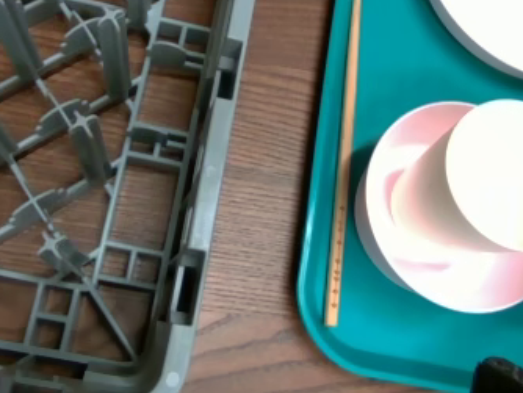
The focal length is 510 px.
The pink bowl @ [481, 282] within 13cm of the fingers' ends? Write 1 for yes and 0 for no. 0
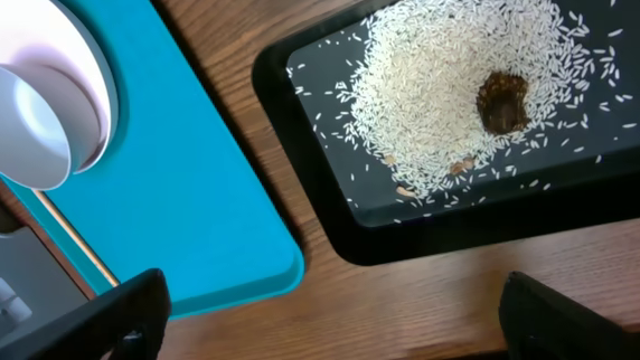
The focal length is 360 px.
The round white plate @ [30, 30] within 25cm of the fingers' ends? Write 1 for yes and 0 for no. 0
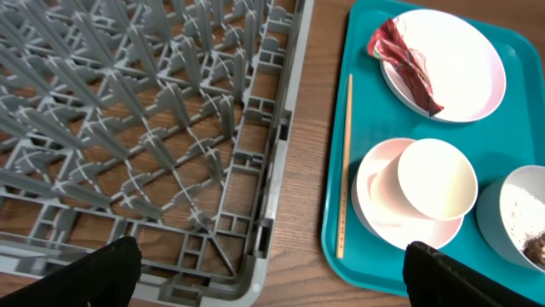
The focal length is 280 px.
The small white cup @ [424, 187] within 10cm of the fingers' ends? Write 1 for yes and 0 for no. 0
